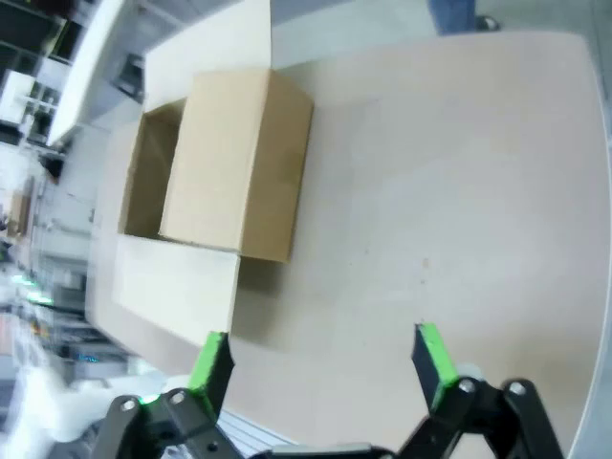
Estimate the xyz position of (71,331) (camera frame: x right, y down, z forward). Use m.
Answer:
(-1.738, 0.690, 2.081)

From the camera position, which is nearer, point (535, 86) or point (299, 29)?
point (535, 86)

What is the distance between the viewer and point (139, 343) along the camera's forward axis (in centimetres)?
71.1

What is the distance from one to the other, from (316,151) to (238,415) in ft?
1.44

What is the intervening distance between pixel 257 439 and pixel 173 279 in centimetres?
29.3

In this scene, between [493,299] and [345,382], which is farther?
[345,382]

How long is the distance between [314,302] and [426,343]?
13.48 inches

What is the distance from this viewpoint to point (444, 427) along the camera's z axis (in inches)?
3.05

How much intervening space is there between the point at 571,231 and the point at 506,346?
0.464ft

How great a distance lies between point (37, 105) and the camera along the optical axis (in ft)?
10.09

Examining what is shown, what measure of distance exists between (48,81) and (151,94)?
4.09 m

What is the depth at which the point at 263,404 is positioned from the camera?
0.49m

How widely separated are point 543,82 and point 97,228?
1.10 metres

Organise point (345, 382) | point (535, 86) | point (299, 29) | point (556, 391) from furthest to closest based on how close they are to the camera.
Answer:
1. point (299, 29)
2. point (345, 382)
3. point (535, 86)
4. point (556, 391)

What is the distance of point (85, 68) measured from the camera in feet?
4.44

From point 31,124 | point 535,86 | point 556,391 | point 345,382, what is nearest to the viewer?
point 556,391

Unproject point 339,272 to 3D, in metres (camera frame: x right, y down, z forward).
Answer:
(0.043, 0.044, 0.444)

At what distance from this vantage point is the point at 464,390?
9.1cm

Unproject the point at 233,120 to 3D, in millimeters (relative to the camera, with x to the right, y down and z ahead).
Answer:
(-93, -149, 419)

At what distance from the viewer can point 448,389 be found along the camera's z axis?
0.09 m

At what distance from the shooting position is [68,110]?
1.39 m

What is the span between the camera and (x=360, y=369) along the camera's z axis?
16.15 inches

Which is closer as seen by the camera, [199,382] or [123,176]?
[199,382]
